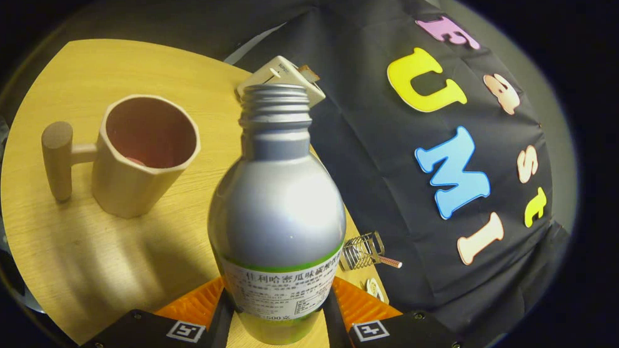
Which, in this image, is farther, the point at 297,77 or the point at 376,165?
the point at 376,165

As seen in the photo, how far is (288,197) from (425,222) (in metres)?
0.789

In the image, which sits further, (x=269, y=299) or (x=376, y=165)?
(x=376, y=165)

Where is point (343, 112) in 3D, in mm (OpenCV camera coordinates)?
(139, -278, 765)

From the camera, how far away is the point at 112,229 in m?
0.140

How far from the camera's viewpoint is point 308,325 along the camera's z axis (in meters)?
0.106

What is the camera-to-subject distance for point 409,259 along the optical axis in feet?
2.271

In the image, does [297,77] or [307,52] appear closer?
[297,77]

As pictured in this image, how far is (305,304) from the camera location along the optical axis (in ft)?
0.286

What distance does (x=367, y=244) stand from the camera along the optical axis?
0.452 m

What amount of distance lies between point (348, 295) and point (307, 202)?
0.273ft

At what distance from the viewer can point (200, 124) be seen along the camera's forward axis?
0.351 meters

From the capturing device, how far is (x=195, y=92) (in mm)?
394

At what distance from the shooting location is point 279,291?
0.076 meters

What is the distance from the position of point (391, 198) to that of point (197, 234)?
67.9 centimetres

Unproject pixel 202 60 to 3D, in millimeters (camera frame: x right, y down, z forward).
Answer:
(-326, -449, 504)

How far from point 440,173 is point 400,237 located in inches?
12.69
